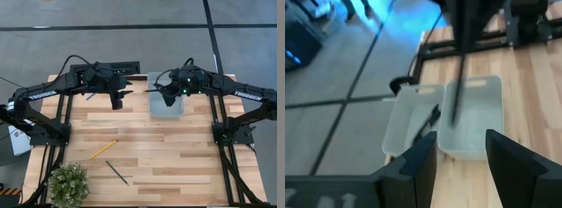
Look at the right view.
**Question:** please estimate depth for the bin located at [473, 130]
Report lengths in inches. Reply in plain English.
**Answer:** Maybe 18.8in.

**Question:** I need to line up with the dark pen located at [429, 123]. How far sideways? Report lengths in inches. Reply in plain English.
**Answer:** It comes to 2.0in left.

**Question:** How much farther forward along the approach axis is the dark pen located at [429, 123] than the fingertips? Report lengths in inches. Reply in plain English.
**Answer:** Roughly 14.9in.

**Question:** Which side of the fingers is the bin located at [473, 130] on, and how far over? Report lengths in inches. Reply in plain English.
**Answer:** 2.6in right.

